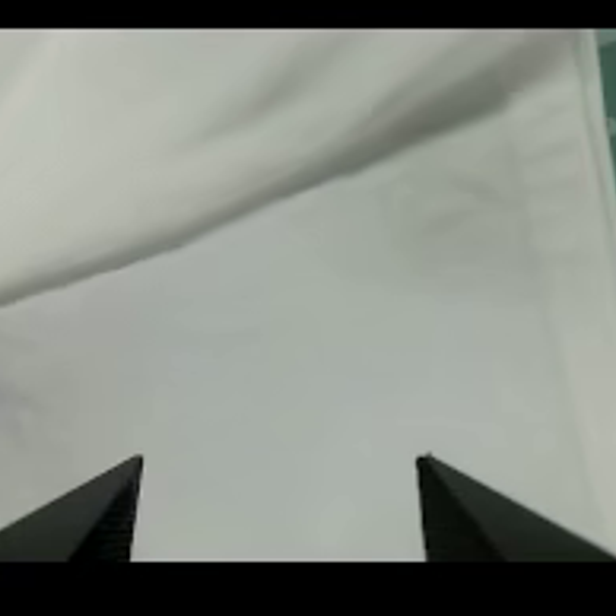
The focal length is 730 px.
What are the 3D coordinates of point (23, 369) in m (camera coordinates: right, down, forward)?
(-0.169, 0.037, 0.425)

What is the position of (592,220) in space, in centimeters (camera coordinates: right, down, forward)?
(8.0, -2.4, 21.1)

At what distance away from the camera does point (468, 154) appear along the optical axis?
229mm

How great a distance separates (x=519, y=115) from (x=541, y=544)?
12.8 centimetres

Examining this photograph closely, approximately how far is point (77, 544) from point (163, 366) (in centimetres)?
20.5

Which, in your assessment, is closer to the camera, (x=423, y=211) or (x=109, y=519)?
(x=109, y=519)

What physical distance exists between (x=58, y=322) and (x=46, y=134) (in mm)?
99

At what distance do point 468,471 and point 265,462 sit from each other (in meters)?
0.10

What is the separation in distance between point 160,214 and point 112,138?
0.04 metres

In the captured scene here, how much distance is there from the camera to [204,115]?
0.29 m

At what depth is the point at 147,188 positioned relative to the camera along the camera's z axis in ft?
1.06

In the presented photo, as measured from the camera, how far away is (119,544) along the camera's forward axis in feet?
0.56

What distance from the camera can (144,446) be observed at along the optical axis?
368 millimetres

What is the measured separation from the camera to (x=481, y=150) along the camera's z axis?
0.23 metres

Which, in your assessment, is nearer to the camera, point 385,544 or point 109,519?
point 109,519

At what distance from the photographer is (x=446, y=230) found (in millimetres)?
239

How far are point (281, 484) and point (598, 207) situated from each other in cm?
17.4

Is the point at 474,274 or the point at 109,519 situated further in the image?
the point at 474,274

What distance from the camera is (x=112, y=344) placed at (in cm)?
36.5

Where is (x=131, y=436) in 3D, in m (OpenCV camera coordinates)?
(-0.092, 0.067, 0.373)

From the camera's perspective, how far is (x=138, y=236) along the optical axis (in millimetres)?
335
